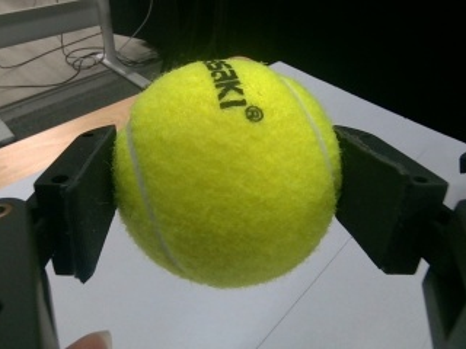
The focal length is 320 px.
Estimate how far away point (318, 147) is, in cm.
8.8
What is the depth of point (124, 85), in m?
1.926
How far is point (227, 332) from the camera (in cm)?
25.4
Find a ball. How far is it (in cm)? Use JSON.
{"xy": [226, 170], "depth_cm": 7.9}
